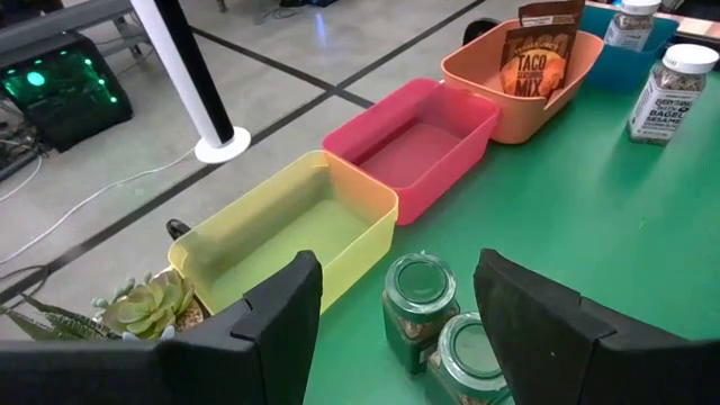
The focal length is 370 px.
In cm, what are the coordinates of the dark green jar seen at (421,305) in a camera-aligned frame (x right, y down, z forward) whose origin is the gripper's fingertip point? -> (2.5, 4.2, 11.4)
